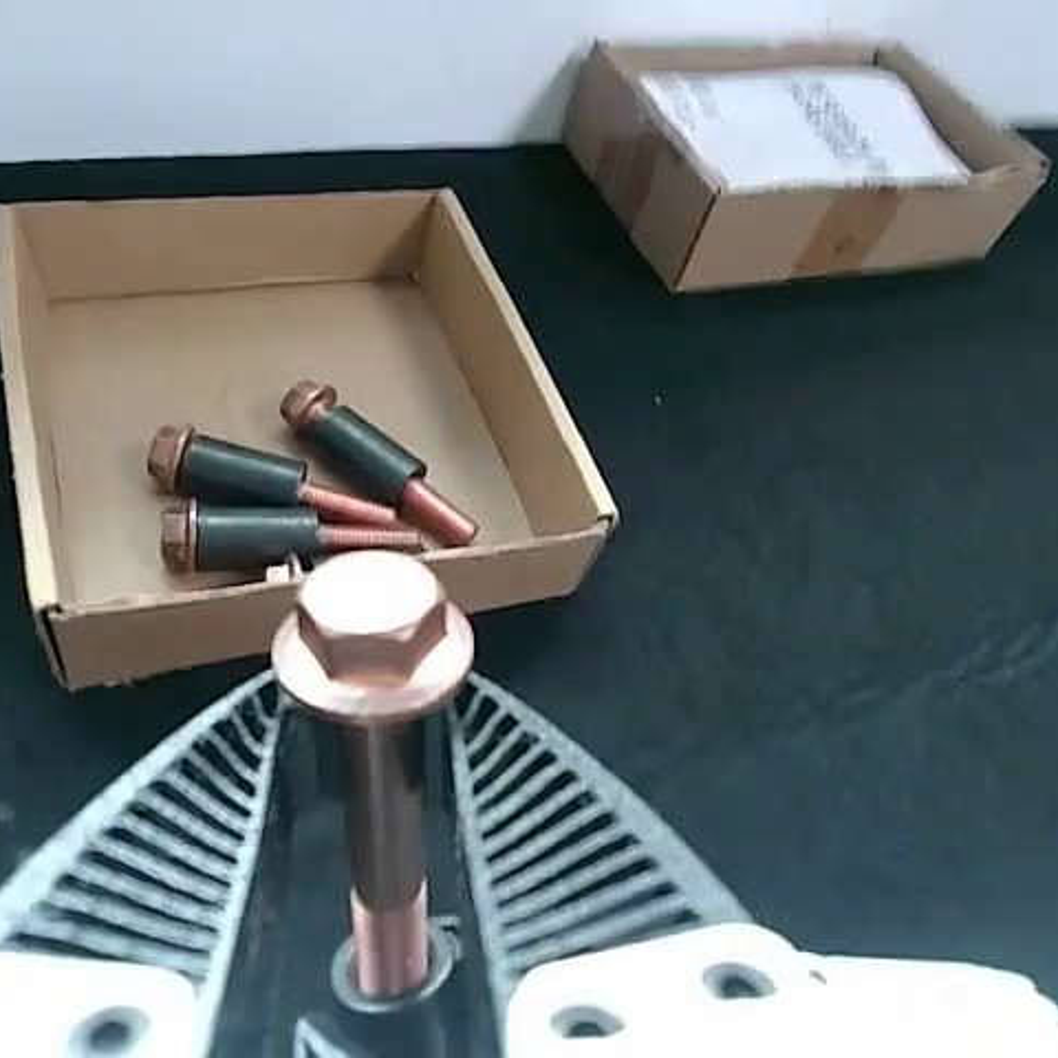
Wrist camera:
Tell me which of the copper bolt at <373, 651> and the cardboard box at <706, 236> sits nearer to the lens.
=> copper bolt
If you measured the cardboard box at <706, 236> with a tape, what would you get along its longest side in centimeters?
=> 20.5
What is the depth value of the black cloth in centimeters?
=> 33.5
